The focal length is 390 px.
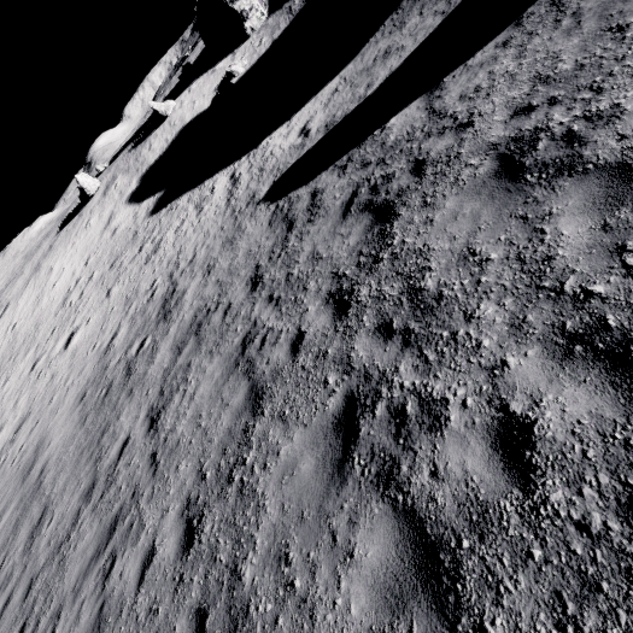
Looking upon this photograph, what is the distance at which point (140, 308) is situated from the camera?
1611cm

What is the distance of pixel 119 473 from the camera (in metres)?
8.75

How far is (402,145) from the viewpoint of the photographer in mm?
8710

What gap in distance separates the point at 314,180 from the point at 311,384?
8.03 m

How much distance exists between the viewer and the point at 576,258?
145 inches

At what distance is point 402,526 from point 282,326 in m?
4.68

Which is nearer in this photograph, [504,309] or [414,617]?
[414,617]

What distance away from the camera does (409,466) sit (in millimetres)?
3679

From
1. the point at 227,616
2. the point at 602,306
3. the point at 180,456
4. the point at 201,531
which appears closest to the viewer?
the point at 602,306

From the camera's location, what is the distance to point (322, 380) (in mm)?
5515

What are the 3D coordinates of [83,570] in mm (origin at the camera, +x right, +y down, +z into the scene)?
(-4337, 4748, 7283)

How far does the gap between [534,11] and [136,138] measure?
36819 mm

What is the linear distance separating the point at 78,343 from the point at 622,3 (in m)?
21.3

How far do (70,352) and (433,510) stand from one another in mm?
19875

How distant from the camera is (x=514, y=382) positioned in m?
3.40

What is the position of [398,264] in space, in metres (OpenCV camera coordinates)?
(1.27, -0.80, 5.91)

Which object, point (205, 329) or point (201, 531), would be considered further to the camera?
point (205, 329)

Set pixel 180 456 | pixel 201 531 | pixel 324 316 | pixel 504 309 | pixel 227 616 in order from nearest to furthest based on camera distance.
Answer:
pixel 504 309 → pixel 227 616 → pixel 201 531 → pixel 324 316 → pixel 180 456

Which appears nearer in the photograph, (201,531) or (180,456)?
(201,531)

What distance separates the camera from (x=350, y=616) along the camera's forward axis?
324 cm

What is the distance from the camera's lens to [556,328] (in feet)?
11.2

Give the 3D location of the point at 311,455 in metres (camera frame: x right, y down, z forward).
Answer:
(-0.05, 1.70, 4.74)

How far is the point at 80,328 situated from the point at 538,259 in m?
21.3
